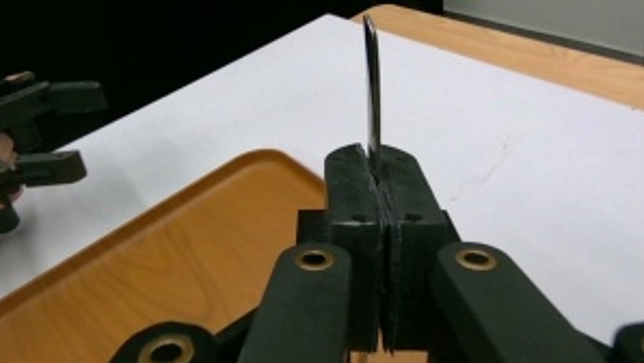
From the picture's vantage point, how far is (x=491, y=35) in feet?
1.74

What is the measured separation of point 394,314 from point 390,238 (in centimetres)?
1.3

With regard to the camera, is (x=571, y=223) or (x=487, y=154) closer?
(x=571, y=223)

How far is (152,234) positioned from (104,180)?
0.11m

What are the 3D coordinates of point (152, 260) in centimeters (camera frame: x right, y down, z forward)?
(-12.5, 5.8, 35.0)

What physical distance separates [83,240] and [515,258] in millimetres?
329

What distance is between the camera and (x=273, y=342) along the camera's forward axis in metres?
0.06

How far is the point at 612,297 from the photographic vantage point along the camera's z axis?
255mm

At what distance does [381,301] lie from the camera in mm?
84

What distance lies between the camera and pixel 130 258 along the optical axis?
1.170 ft

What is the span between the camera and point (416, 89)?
44.8cm

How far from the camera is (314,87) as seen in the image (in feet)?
1.63

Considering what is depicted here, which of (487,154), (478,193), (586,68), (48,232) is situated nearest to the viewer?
(478,193)

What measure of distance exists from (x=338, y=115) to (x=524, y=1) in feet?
4.33

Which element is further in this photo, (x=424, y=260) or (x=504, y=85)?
(x=504, y=85)

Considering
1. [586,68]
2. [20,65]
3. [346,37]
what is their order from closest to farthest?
[586,68] < [346,37] < [20,65]

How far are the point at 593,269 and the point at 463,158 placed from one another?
0.404ft

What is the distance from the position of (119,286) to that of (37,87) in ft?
0.58

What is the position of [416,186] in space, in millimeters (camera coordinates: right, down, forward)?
(18, 1, 91)

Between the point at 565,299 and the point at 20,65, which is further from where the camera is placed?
the point at 20,65

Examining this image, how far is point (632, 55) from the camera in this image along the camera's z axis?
132.6 centimetres

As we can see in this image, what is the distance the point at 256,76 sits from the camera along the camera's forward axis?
0.54 meters

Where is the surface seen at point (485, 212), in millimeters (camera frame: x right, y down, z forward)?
(110, 21, 317)
